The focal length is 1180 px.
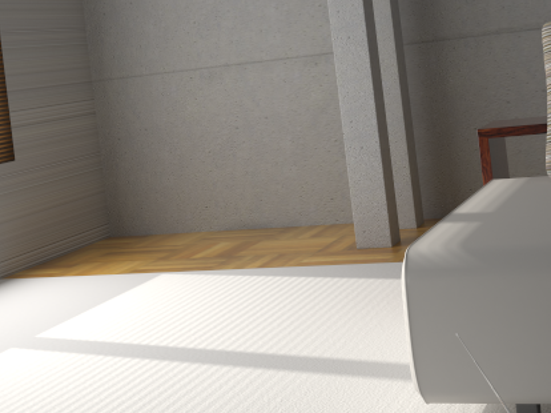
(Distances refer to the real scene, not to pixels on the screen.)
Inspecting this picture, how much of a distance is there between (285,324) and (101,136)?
351 centimetres

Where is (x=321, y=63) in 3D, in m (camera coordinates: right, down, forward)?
(0.29, -0.91, 7.50)

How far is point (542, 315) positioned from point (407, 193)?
3850mm

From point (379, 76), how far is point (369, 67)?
179mm

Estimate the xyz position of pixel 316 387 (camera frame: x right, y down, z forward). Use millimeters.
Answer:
(131, 592, 4014)

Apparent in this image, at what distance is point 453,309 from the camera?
10.9ft

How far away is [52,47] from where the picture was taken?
24.9ft

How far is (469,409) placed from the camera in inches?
142

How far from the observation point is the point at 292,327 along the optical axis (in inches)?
193

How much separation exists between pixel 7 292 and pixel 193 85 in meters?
2.08

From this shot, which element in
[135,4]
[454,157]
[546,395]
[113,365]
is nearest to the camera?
[546,395]

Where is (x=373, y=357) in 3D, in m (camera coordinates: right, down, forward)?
(0.34, 0.53, 4.31)

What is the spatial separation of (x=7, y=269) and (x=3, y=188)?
0.48m

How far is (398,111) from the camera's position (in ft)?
23.0

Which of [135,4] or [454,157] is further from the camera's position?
[135,4]

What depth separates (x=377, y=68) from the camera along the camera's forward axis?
257 inches

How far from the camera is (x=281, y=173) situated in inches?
303

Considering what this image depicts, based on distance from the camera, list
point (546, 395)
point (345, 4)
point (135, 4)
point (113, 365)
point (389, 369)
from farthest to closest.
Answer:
point (135, 4) > point (345, 4) > point (113, 365) > point (389, 369) > point (546, 395)

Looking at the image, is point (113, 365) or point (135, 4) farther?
point (135, 4)

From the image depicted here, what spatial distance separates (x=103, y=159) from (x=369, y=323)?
3733mm

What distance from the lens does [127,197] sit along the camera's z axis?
8115 mm

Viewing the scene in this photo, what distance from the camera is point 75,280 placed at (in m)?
6.60

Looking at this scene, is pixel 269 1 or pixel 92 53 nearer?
pixel 269 1
